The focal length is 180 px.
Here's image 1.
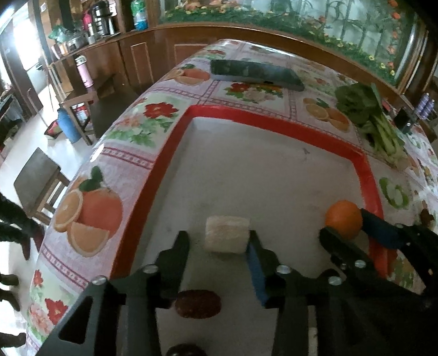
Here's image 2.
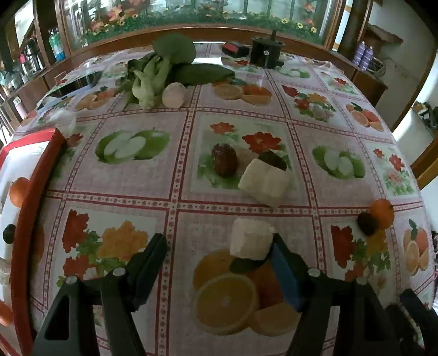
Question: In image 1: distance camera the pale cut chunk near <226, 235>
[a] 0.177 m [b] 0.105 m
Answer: b

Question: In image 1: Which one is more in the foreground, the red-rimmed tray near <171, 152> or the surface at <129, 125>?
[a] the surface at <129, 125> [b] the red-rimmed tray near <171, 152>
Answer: b

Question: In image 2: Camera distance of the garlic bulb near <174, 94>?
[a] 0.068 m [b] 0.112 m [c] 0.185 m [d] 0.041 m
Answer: c

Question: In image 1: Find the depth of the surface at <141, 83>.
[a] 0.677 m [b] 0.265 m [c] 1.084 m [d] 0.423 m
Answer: c

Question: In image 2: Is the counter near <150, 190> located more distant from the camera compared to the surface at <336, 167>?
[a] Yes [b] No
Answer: b

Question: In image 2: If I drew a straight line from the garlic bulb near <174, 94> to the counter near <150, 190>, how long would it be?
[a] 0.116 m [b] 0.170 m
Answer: a

